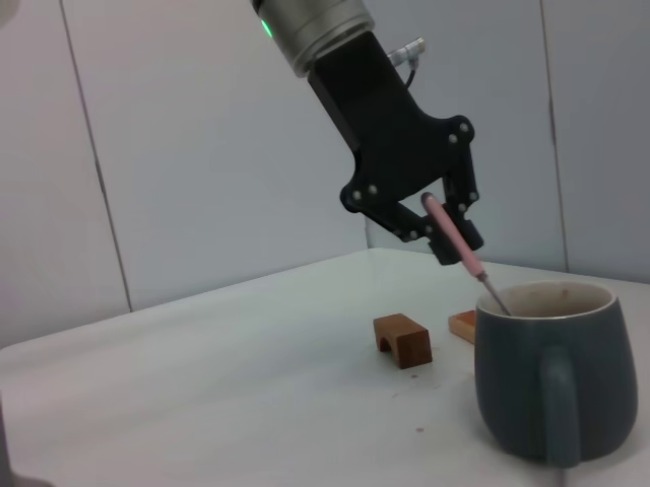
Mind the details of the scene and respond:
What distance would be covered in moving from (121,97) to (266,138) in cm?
22.0

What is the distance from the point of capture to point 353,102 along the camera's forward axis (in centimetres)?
37.7

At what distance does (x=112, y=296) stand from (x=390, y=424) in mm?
569

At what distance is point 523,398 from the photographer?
1.116ft

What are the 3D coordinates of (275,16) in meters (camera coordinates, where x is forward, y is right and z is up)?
(0.386, -0.035, 0.142)

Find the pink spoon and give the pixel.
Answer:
[459, 240]

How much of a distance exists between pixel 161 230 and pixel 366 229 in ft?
1.148

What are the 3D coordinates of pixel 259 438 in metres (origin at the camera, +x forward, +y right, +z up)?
(0.437, -0.051, -0.137)

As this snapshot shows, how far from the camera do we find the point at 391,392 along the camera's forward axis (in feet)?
1.573

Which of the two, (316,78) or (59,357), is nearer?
(316,78)

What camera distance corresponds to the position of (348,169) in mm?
1039

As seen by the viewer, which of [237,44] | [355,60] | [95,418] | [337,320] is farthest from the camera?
[237,44]

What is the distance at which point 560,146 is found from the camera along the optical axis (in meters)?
0.704

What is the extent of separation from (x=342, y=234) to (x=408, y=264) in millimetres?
175

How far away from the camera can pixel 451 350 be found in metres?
0.544

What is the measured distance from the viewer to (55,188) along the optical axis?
0.826 meters

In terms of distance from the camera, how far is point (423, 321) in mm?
636

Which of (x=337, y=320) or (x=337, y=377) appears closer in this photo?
(x=337, y=377)
